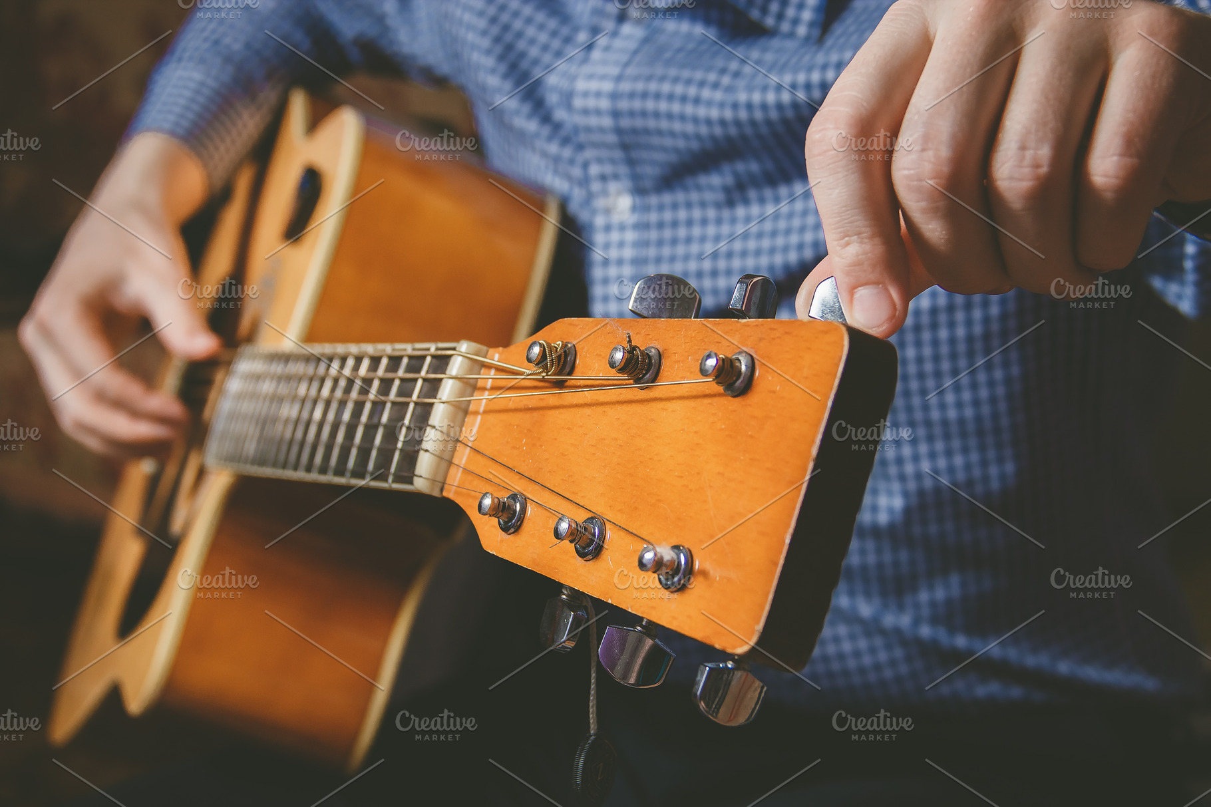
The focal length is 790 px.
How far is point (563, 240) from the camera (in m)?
0.438
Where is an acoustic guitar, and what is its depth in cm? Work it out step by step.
Pixel: (527, 485)
Edges: (91, 582), (884, 412)
Span in pixels = √((884 − 91)² + (582 − 412)²) = 811 px
Physical span ≈ 26.2 cm
Depth = focal length × physical span ÷ span in pixels = 790 × 26.2 ÷ 811 = 25.5 cm
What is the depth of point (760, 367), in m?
0.194
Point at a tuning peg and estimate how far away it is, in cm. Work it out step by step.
Pixel: (635, 656)
Edges: (602, 639), (667, 671)
Span in pixels = √((667 − 602)² + (671 − 639)²) = 72 px
Physical span ≈ 1.9 cm
Depth = focal length × physical span ÷ span in pixels = 790 × 1.9 ÷ 72 = 20.8 cm
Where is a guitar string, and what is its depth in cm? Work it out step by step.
Pixel: (552, 489)
Edges: (458, 441), (652, 543)
Span in pixels = √((652 − 458)² + (543 − 441)²) = 219 px
Physical span ≈ 6.3 cm
Depth = focal length × physical span ÷ span in pixels = 790 × 6.3 ÷ 219 = 22.7 cm
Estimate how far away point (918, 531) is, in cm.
33.3
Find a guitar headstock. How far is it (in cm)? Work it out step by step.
Pixel: (679, 468)
Edges: (454, 450), (865, 486)
Span in pixels = √((865 − 454)² + (486 − 450)²) = 413 px
Physical span ≈ 10.6 cm
Depth = focal length × physical span ÷ span in pixels = 790 × 10.6 ÷ 413 = 20.3 cm
